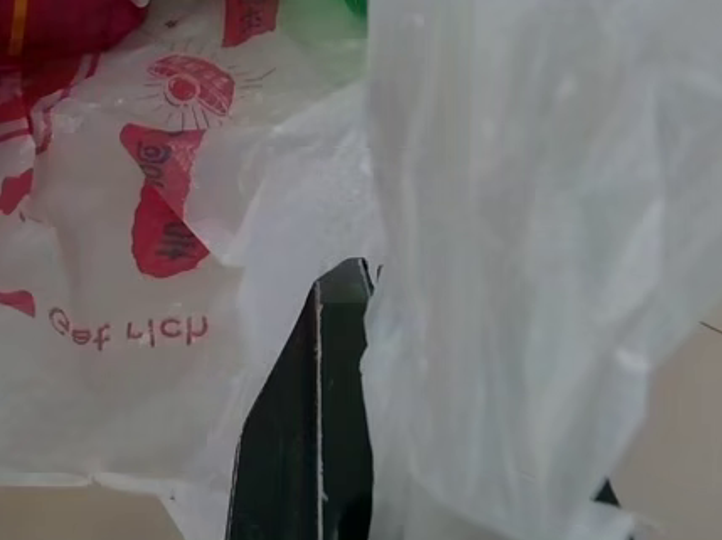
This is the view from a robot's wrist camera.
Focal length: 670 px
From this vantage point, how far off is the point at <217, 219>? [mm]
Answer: It's about 141 millimeters away.
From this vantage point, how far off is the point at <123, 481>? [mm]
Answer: It's about 112 millimeters away.
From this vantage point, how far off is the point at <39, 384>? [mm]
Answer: It's about 117 millimeters away.
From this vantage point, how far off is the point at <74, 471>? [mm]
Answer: It's about 112 millimeters away.
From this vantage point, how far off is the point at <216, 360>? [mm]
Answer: It's about 124 millimeters away.
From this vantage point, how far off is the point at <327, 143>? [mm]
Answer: It's about 147 millimeters away.
